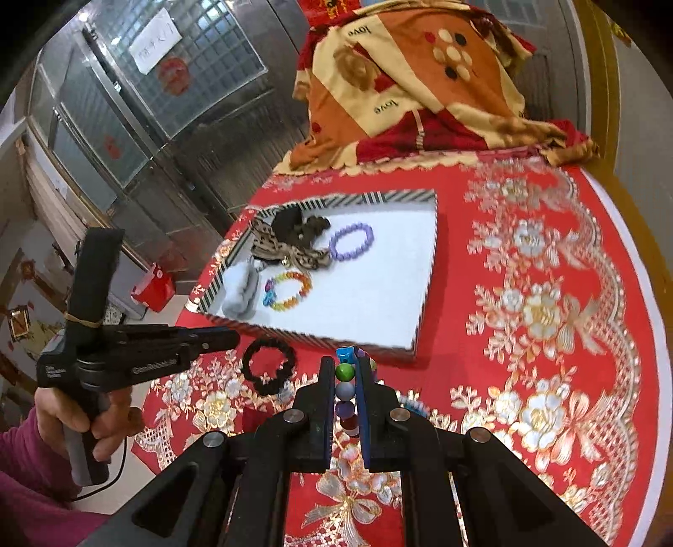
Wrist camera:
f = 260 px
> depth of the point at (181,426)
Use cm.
29.6
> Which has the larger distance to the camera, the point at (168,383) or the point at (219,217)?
point at (219,217)
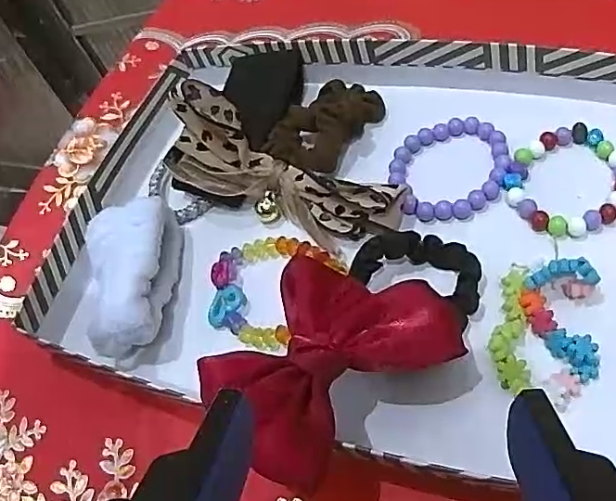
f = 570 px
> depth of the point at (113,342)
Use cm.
27.7
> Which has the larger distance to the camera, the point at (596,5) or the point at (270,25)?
point at (270,25)
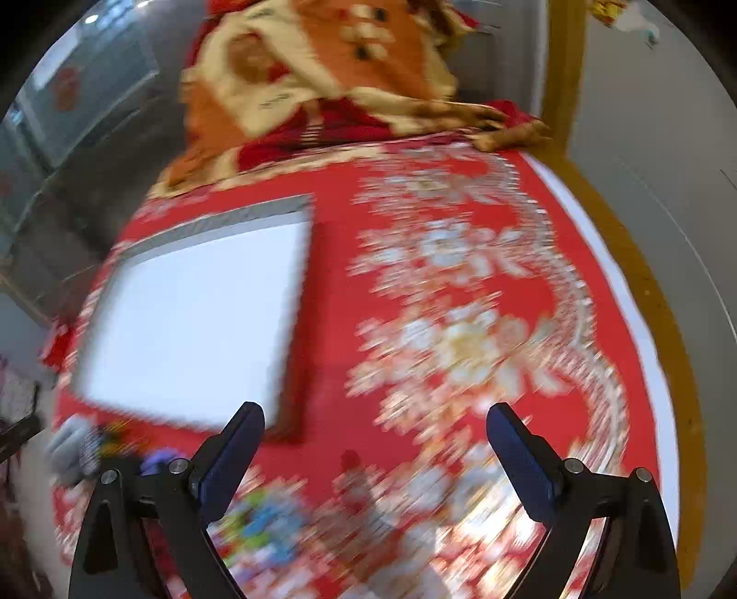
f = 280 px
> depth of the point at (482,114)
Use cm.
35.0
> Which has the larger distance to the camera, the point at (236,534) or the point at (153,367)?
point at (153,367)
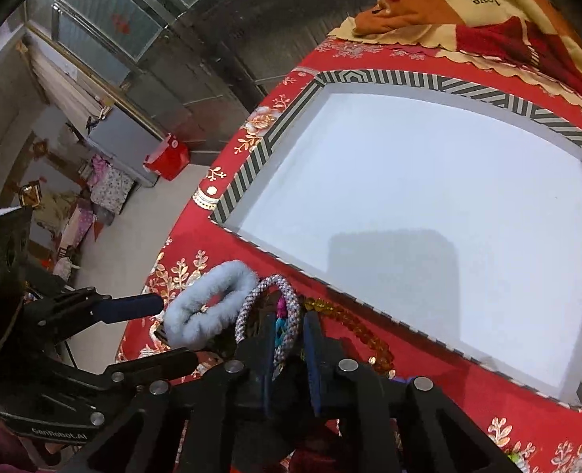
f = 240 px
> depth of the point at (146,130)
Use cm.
213.3
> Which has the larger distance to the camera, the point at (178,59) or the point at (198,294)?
point at (178,59)
